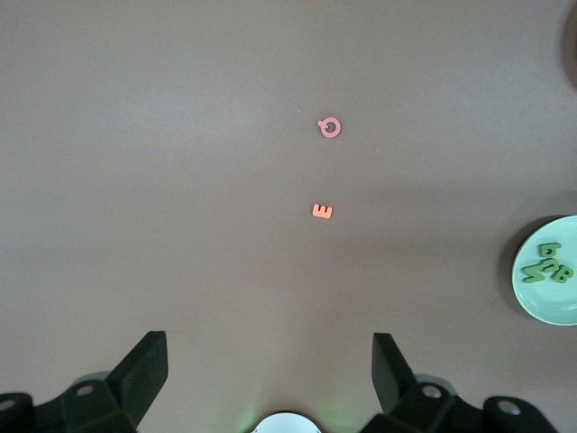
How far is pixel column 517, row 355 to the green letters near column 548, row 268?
18.0 cm

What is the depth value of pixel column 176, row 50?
57.8 cm

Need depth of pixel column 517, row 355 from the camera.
65.4 cm

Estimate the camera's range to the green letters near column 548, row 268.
60.6 cm

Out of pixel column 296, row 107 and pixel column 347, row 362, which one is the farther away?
pixel column 347, row 362

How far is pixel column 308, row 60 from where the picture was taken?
56.9 cm

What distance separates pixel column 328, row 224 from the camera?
62.3 cm

